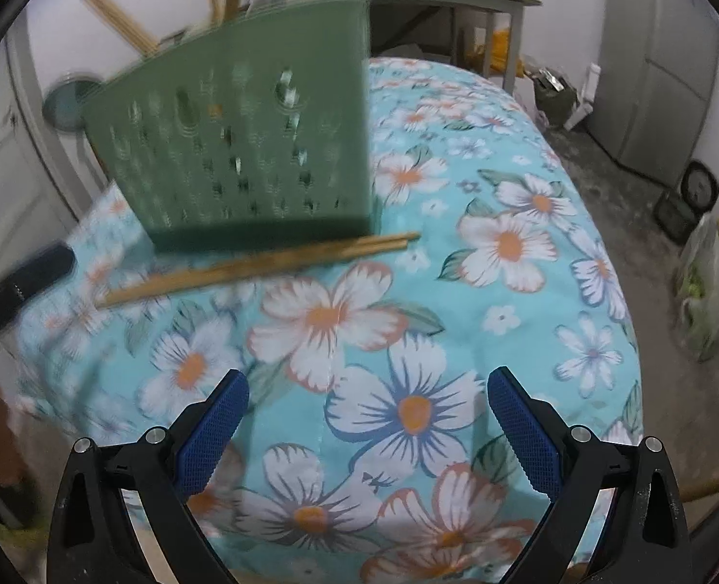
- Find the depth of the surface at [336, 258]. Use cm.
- about 16.8 cm
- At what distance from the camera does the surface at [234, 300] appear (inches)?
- about 6.3 in
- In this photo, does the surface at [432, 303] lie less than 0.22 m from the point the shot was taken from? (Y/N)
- Y
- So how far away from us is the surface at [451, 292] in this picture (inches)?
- about 5.9 in
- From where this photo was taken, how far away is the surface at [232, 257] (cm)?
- about 18.0 cm
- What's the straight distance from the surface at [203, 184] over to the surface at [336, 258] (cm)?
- about 9.2 cm
